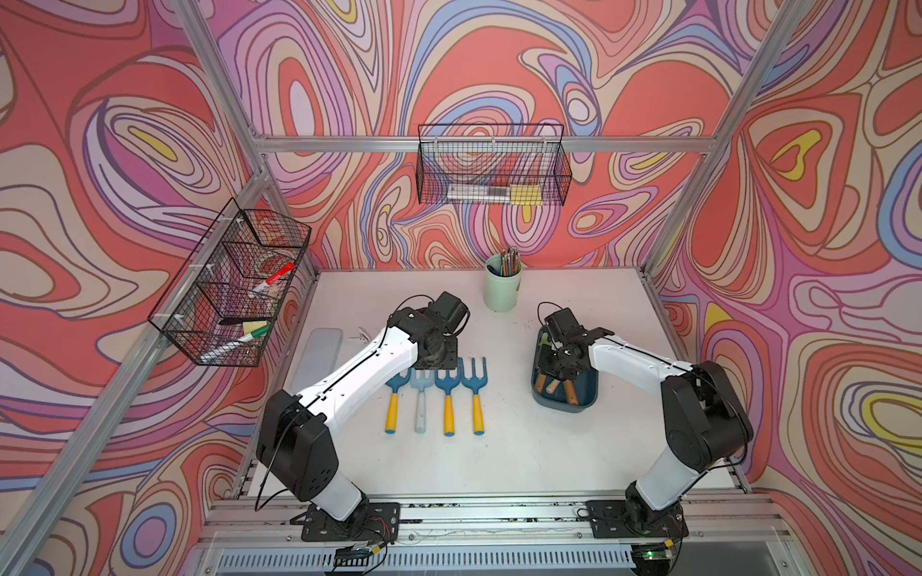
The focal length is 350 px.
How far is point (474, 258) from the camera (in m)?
1.24
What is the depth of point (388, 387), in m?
0.94
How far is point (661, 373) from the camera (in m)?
0.52
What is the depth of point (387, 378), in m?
0.53
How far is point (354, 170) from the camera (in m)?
0.99
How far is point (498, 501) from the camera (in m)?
0.79
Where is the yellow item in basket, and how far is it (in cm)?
(532, 193), 93.6 cm
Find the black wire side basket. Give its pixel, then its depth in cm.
(220, 310), 75.2 cm
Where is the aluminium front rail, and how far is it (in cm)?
(533, 534), 74.3 cm
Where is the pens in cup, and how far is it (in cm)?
(510, 258), 101.1 cm
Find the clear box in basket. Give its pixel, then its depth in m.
(470, 193), 0.835 m
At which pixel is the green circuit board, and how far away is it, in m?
(353, 555), 0.715 m
